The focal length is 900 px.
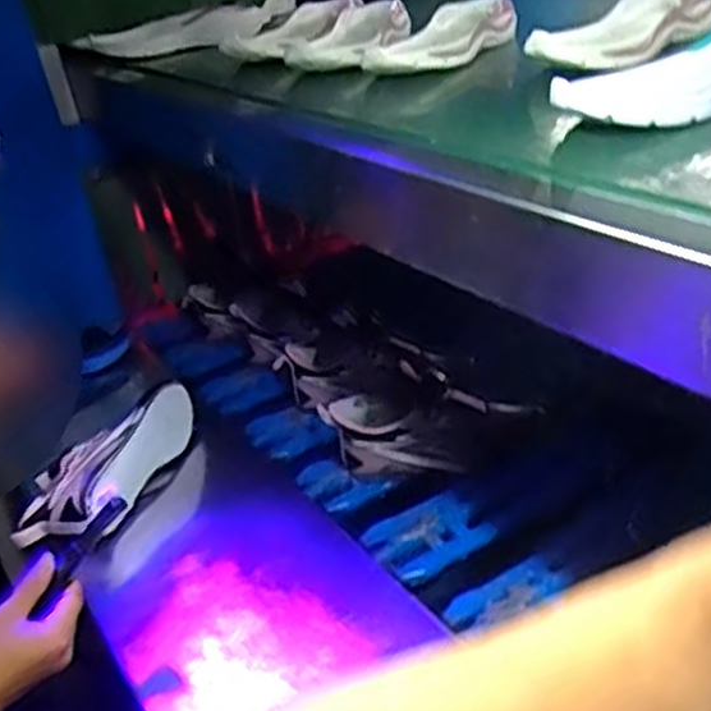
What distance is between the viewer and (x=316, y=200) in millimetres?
1532

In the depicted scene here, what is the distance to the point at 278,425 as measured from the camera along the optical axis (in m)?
1.123

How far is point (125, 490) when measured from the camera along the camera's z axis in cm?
95.2

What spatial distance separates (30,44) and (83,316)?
0.419 meters

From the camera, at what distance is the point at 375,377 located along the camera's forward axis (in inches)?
44.14

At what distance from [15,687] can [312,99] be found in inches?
25.58

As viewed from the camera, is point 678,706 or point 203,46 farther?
point 203,46

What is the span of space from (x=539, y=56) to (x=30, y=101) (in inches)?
29.61

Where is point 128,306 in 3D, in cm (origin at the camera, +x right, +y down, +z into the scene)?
(-39.0, -8.5, 154.7)

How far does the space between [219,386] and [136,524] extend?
314mm

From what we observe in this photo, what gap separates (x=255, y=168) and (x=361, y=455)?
28.75 inches

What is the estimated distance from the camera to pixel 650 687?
266 mm

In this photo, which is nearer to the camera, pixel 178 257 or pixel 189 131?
pixel 189 131

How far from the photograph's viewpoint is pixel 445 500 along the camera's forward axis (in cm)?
94.5

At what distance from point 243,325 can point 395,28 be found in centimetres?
47.8

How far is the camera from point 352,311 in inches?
45.25

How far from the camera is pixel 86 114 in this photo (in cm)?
131.8

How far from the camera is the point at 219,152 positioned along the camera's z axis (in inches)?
57.59

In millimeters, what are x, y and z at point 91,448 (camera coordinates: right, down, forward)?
(-280, 98, 958)

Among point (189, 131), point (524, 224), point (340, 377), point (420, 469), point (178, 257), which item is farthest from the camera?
point (178, 257)

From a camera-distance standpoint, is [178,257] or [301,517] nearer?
[301,517]

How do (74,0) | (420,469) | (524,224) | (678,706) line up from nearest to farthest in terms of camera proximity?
1. (678,706)
2. (524,224)
3. (420,469)
4. (74,0)

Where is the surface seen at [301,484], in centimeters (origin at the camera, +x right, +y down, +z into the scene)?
(-6.1, 14.4, 101.0)
